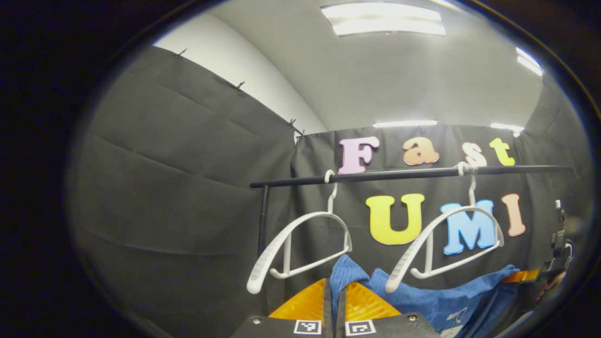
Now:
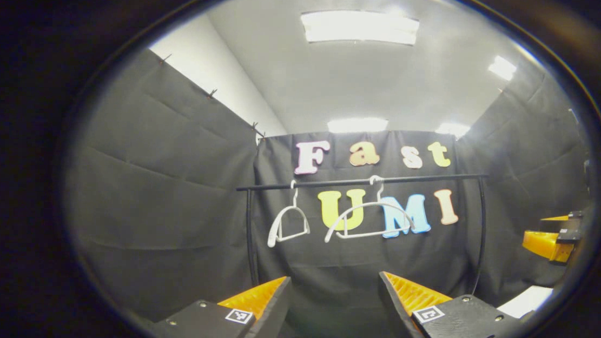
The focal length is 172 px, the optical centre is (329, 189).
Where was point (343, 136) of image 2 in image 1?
[394, 131]
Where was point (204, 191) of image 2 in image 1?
[226, 191]
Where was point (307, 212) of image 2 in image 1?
[350, 221]
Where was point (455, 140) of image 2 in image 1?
[514, 137]
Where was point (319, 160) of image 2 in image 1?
[368, 159]
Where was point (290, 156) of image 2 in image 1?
[333, 154]
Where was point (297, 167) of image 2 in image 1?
[341, 167]
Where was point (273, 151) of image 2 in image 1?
[313, 149]
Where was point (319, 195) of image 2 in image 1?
[368, 200]
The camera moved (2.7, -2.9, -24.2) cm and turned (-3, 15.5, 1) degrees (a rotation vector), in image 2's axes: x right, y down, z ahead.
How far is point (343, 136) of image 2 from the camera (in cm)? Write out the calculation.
Same point in image 1: (394, 131)
Lens distortion: too large to triangulate
Depth by eye ≈ 142.7 cm
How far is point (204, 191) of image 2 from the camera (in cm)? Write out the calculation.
Same point in image 1: (226, 191)
Lens distortion: too large to triangulate
Depth by eye ≈ 86.5 cm
